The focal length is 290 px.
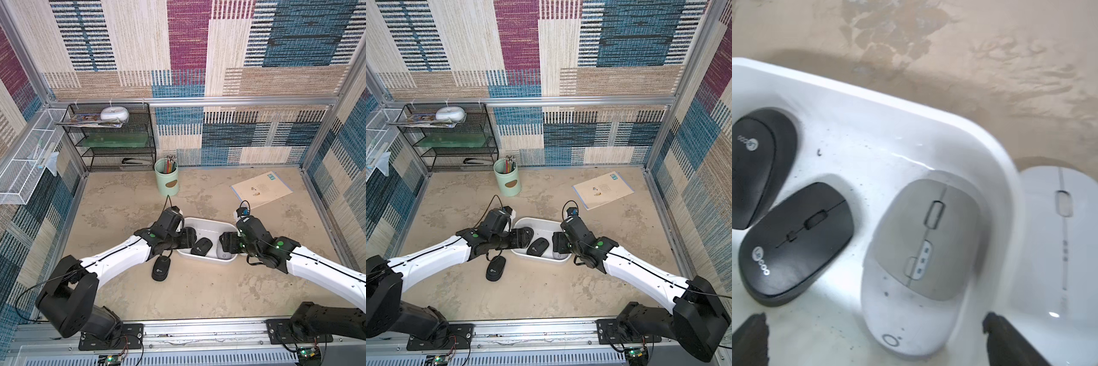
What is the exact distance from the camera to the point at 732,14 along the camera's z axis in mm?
287

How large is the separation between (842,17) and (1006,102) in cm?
16.8

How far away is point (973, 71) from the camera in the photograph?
0.23m

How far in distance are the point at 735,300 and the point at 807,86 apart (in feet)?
0.53

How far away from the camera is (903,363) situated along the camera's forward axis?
7.88 inches

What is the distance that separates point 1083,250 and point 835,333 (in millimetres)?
171

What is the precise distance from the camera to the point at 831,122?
0.24 metres

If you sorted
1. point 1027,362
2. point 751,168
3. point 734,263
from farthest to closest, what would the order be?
point 734,263 > point 751,168 > point 1027,362

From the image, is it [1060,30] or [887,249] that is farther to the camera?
[1060,30]

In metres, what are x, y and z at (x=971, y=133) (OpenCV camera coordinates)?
(0.028, -0.025, 0.156)

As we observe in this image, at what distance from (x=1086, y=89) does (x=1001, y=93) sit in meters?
0.06

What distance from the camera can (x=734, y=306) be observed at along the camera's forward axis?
0.672 feet

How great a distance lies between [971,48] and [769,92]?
0.550 feet

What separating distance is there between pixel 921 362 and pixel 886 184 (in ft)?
0.38

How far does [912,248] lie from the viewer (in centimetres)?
18.1

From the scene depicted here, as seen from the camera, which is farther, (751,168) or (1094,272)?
(751,168)

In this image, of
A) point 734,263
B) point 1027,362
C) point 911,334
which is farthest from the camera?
point 734,263

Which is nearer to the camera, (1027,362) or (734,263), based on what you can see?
(1027,362)

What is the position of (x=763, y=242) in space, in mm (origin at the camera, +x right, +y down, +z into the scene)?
(-112, 41, 201)

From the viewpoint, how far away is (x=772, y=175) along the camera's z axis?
8.61 inches

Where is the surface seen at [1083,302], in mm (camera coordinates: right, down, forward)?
(87, 59, 171)

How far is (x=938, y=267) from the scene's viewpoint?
177mm

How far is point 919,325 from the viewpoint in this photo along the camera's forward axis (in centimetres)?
17.3
